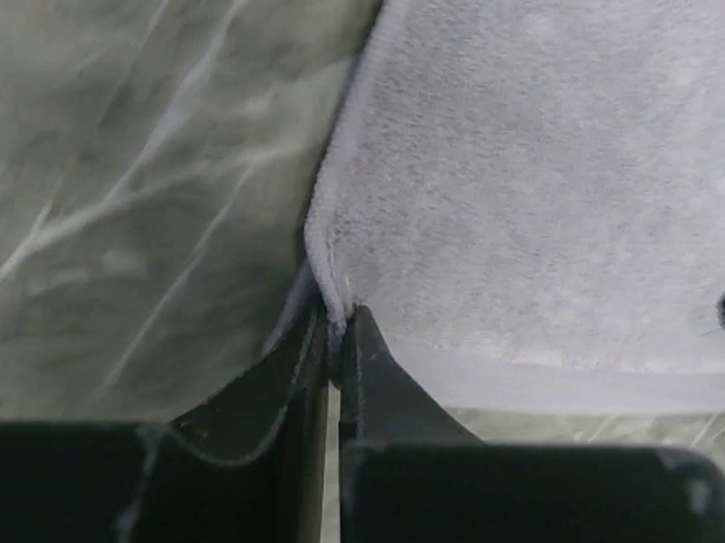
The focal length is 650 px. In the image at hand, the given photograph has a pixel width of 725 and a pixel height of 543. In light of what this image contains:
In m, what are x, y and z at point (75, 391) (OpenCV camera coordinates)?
(-0.059, 0.025, 0.134)

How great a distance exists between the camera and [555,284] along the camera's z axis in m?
0.188

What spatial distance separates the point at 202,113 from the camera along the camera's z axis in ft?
0.397

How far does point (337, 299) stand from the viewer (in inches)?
5.81

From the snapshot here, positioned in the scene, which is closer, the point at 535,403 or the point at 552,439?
the point at 535,403

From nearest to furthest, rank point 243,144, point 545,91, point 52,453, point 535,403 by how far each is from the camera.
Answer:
point 52,453 → point 243,144 → point 545,91 → point 535,403

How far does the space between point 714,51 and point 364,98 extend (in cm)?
10.9

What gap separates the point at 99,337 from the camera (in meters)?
0.131

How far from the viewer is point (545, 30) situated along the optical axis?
0.479ft

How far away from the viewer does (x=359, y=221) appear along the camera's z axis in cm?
14.6

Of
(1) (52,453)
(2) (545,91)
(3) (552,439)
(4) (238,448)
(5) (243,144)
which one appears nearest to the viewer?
(1) (52,453)

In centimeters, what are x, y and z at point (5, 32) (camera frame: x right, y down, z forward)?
(-5.7, -3.8, 10.0)

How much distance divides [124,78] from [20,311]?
1.88 inches

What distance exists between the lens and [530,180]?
0.539ft

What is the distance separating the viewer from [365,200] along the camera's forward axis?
0.144m

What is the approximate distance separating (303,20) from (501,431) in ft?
0.481

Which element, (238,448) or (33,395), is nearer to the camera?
(238,448)

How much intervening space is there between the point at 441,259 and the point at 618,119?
0.203 ft

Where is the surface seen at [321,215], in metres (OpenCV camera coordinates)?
(-0.009, -0.012, 0.142)

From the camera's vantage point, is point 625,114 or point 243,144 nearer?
point 243,144

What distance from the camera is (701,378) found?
10.28 inches

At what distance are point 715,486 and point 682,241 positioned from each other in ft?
0.647
